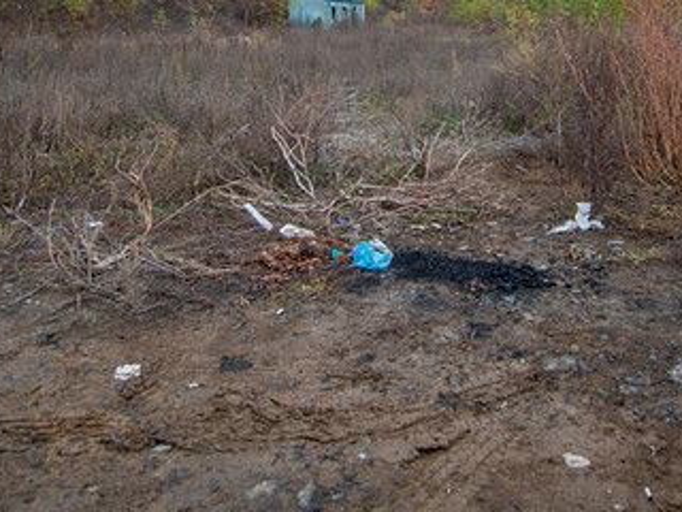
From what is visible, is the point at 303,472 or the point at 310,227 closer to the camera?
the point at 303,472

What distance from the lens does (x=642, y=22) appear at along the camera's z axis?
4634 mm

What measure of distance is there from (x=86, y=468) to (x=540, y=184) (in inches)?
150

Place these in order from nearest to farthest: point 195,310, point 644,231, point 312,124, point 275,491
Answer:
point 275,491 < point 195,310 < point 644,231 < point 312,124

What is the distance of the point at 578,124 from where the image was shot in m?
4.81

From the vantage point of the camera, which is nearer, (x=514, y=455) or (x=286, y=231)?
(x=514, y=455)

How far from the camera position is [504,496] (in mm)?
2044

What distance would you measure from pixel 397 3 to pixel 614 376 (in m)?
26.7

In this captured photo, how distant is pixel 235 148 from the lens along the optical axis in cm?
542

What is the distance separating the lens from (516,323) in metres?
3.05

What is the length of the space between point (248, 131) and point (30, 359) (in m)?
3.03

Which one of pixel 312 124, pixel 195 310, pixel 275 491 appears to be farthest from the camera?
pixel 312 124

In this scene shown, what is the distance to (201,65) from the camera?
9260mm

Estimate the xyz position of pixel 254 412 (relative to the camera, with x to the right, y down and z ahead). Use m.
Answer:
(-0.27, 0.50, 2.46)

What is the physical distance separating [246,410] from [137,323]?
2.81 feet

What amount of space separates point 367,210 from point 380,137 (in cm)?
162

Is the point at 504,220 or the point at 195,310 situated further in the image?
the point at 504,220

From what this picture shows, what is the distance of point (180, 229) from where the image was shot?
4.46 meters

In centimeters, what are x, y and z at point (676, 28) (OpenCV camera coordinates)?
(198, -134, 459)

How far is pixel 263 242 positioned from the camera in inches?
163

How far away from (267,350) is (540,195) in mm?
2703

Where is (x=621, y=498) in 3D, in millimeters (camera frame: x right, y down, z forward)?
(728, 629, 2022)

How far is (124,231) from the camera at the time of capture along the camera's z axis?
4.41 m
